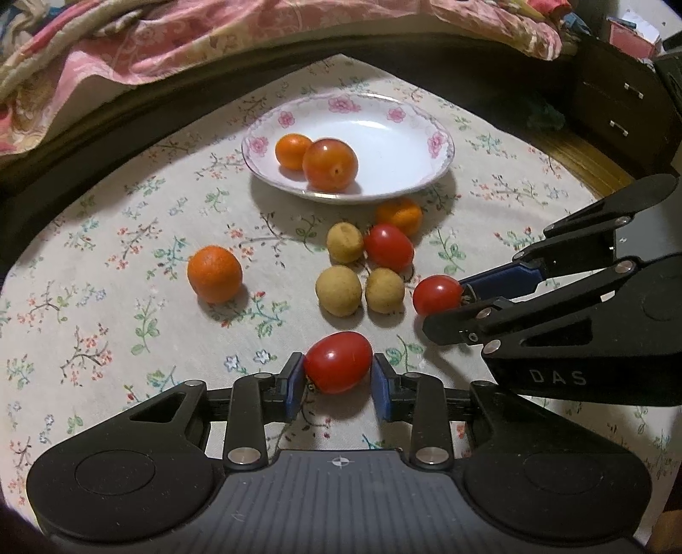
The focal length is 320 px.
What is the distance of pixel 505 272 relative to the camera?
152 mm

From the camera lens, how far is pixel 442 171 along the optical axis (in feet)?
0.731

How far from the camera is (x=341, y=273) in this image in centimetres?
18.6

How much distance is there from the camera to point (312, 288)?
0.207 meters

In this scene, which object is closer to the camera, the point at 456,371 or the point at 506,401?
the point at 506,401

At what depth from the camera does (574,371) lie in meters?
0.069

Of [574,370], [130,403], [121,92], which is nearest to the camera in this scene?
[574,370]

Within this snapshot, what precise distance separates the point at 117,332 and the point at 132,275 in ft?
0.165

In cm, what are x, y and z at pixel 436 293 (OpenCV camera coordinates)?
(5.1, 0.4, 16.9)

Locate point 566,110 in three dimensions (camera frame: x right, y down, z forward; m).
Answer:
(0.936, -0.741, 0.934)

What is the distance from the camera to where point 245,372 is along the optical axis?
17.3cm

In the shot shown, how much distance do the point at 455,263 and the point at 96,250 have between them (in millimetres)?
306

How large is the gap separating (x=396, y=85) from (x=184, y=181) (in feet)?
1.056

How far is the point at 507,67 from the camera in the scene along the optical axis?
597 mm

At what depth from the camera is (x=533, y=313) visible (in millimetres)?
98

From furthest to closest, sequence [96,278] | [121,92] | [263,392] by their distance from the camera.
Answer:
[121,92], [96,278], [263,392]

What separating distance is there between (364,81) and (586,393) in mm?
462

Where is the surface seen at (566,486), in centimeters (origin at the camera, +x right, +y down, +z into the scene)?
(4.4, 3.9, 4.2)

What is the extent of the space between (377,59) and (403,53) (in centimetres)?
6.2

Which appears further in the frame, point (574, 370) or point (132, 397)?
point (132, 397)

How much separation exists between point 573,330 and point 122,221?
333 mm

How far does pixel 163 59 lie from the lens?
0.229 metres
